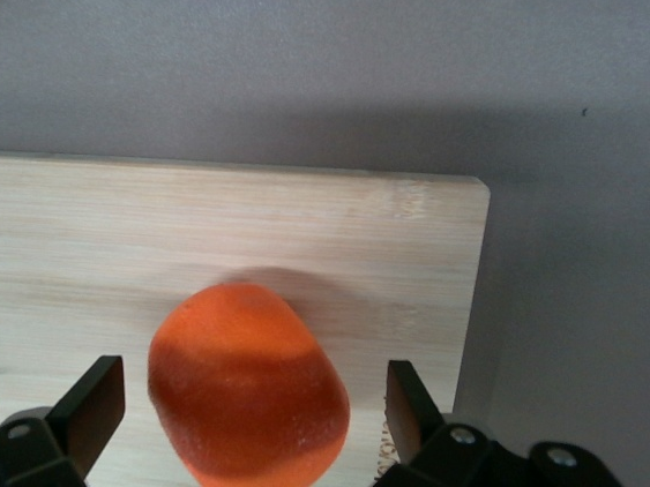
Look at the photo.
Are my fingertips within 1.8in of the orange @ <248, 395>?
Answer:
Yes
